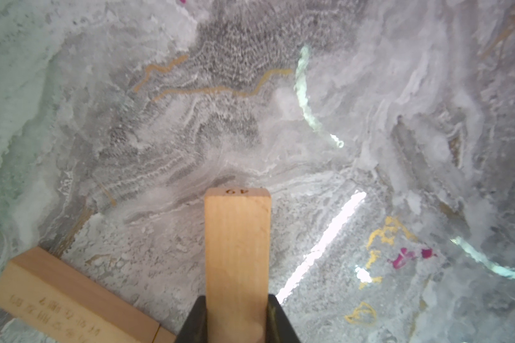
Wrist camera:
According to the camera on the gripper, do we move up or down to point at the tan wood building block at (237, 248)?
up
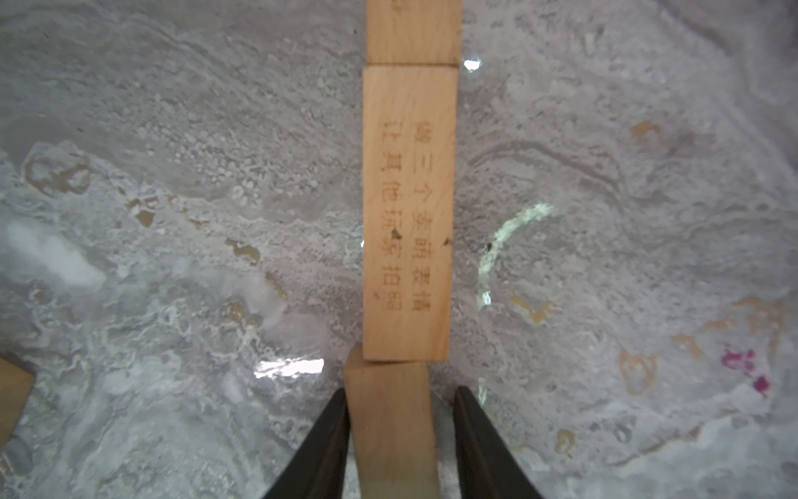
According to the camera on the gripper, do we move up or down to point at the engraved block at (407, 216)?
up
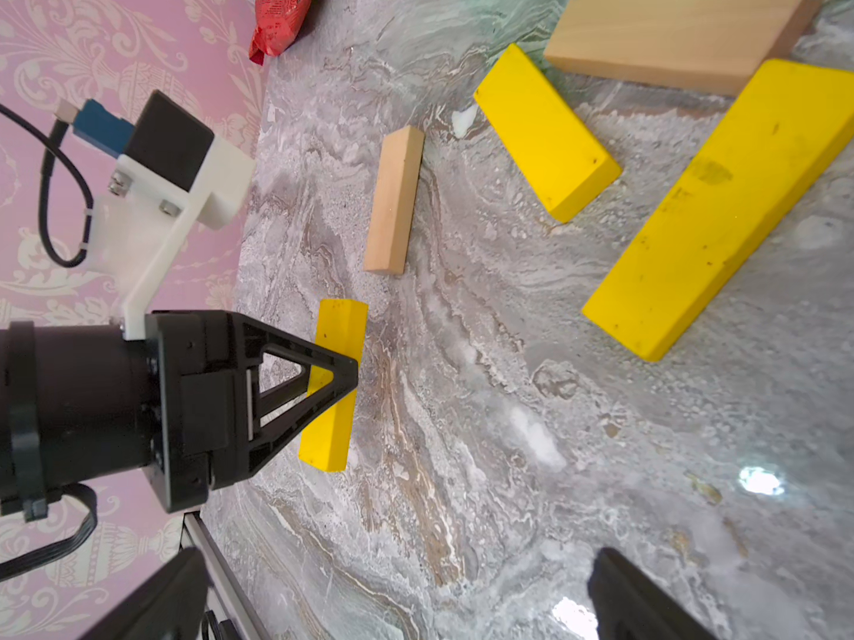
According to the camera on the gripper, do we move up or down to point at the longer-looking yellow block at (732, 209)?
up
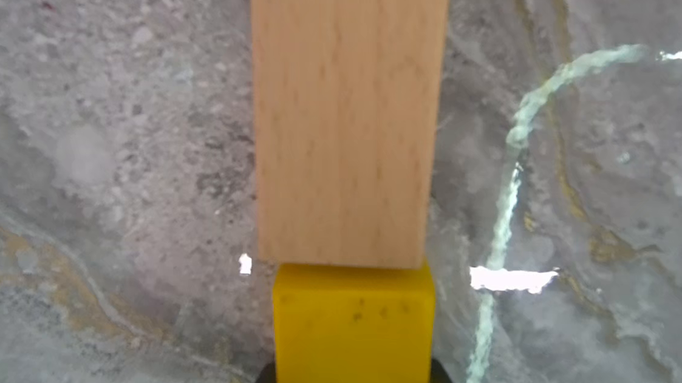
According to the camera on the gripper, do we move up or down to point at the wood block at (345, 42)?
up
